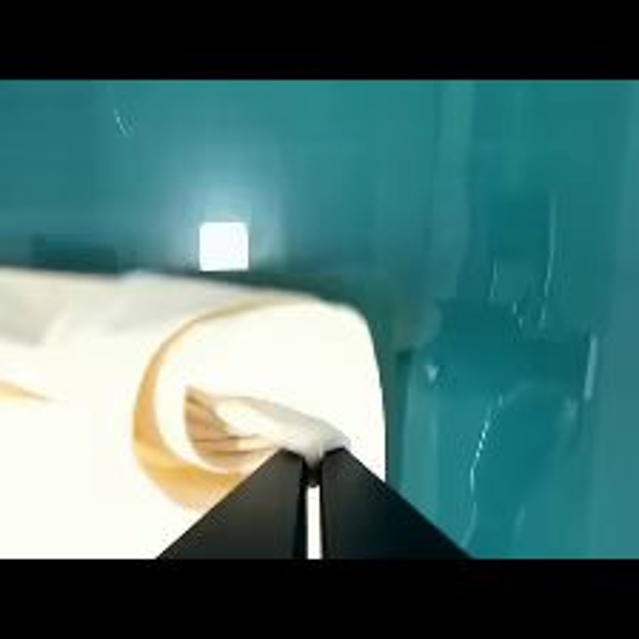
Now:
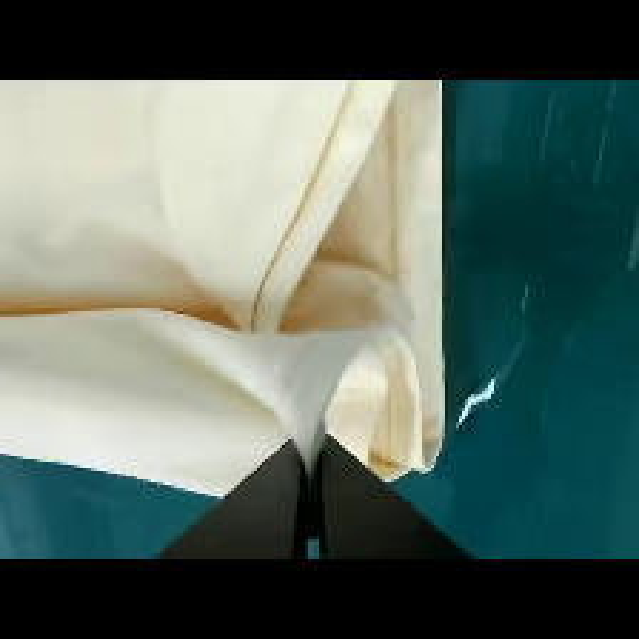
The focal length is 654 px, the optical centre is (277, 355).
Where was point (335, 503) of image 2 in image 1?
on the gripper
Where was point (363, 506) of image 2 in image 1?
on the gripper
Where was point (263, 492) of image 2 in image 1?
on the gripper
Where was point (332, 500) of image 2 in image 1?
on the gripper
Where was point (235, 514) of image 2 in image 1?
on the gripper
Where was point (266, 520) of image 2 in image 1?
on the gripper
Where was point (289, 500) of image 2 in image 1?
on the gripper
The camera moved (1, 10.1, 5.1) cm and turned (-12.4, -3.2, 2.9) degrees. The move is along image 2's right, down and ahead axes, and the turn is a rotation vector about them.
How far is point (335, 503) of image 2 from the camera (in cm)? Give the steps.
In image 1: it moves with the camera, so can't triangulate
Depth by eye ≈ 12.5 cm
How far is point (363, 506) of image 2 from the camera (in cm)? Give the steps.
In image 1: it moves with the camera, so can't triangulate
Depth by eye ≈ 12.2 cm
